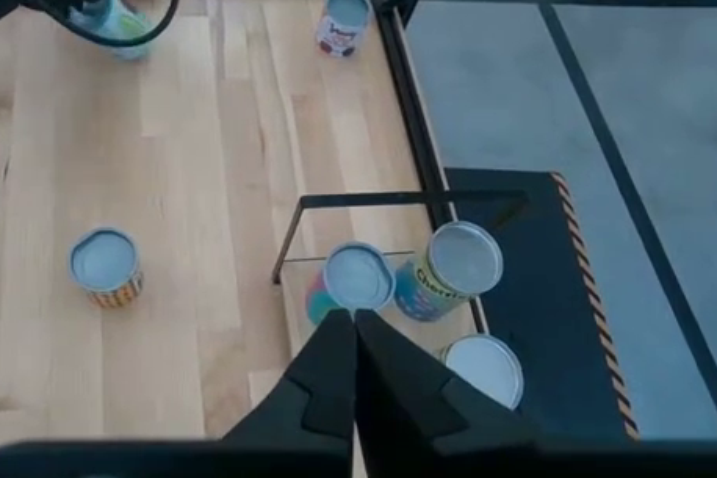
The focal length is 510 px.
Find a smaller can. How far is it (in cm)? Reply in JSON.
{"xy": [353, 282], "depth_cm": 43.9}
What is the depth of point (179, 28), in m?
0.668
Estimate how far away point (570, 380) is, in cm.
148.1
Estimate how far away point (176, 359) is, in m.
0.510
